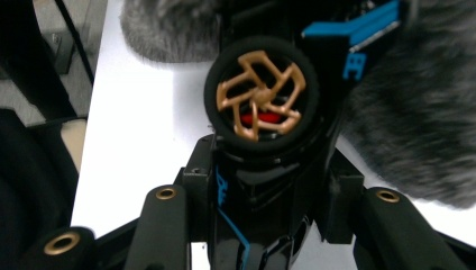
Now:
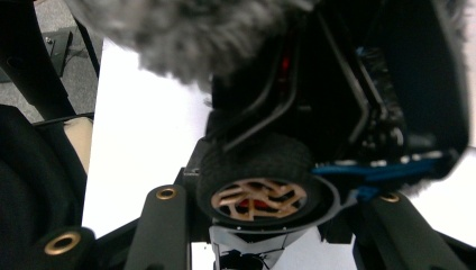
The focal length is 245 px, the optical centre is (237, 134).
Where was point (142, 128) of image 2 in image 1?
[134, 139]
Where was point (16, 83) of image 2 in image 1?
[16, 82]
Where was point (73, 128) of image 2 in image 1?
[69, 131]
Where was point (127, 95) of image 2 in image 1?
[121, 101]
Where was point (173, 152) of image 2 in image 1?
[166, 165]
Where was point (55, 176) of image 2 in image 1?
[48, 183]
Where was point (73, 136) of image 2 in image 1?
[69, 139]
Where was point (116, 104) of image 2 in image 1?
[109, 111]
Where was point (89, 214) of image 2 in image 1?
hidden
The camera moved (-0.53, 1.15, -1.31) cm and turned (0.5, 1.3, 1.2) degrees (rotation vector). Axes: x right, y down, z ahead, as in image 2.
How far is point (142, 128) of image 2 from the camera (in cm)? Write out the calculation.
Same point in image 1: (134, 139)
Lens distortion: small
Corrected for the turn = (134, 139) rotated by (-0.5, -1.3, -1.2) degrees = (128, 143)
Disparity in y = 143 − 128 = 15 px
Pixels from centre = 143 − 134 = 9 px
Depth = (focal length × move down − pixels from centre × move ahead) ÷ disparity = (245 × 1.15 − 9 × (-1.31)) ÷ 15 = (281.75 − (-11.79)) ÷ 15 = 293.54 ÷ 15 = 19.6 cm
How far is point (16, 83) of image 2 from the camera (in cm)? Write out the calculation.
Same point in image 1: (16, 82)
Lens distortion: small
Corrected for the turn = (16, 82) rotated by (-0.5, -1.3, -1.2) degrees = (5, 88)
Disparity in x = 5 − 16 = -11 px
Pixels from centre = 5 − 237 = -232 px
Depth = (focal length × move right − pixels from centre × move ahead) ÷ disparity = (245 × (-0.53) − (-232) × (-1.31)) ÷ (-11) = (-129.85 − 303.92) ÷ (-11) = -433.77 ÷ (-11) = 39.4 cm
